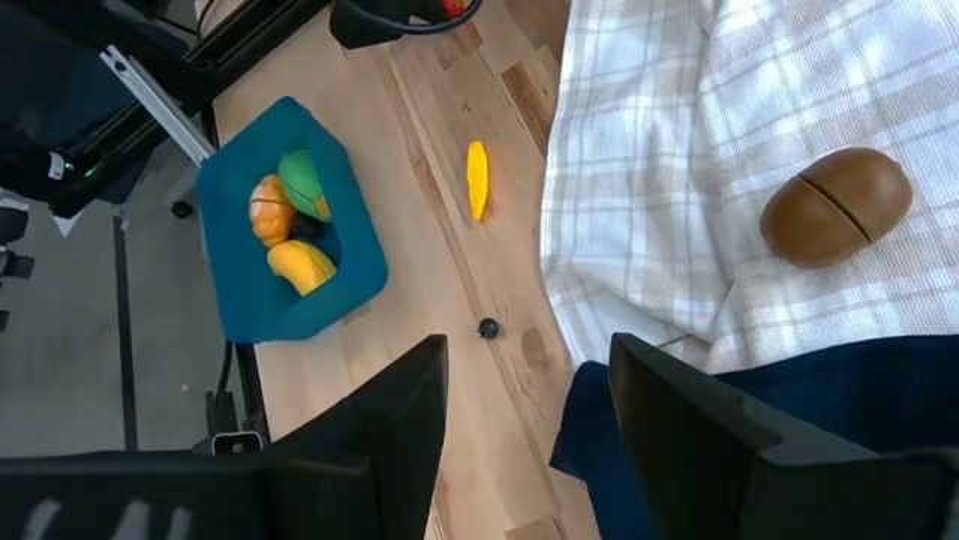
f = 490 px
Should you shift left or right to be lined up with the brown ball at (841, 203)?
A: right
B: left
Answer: A
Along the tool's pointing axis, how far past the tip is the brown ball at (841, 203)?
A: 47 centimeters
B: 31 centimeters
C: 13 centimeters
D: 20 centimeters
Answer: C
